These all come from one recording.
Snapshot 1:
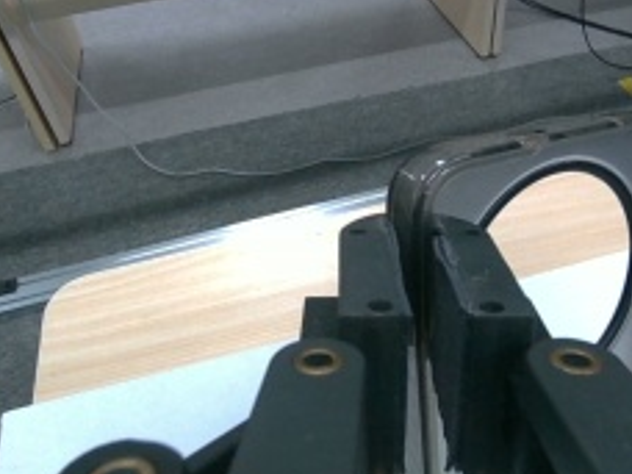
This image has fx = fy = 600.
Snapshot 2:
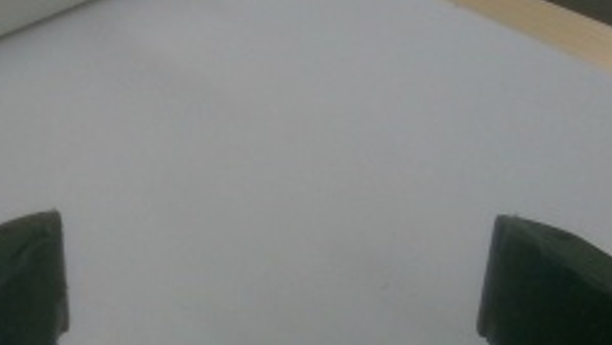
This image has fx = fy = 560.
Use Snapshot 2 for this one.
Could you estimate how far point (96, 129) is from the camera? About 0.29 meters
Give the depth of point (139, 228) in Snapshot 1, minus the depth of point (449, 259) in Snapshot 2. 1.11 meters
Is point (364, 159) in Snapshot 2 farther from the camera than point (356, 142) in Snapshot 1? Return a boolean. False
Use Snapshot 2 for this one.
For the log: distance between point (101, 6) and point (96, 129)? About 0.13 meters
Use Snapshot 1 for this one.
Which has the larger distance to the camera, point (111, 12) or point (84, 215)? Point (111, 12)
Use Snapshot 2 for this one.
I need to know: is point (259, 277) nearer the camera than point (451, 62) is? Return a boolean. True
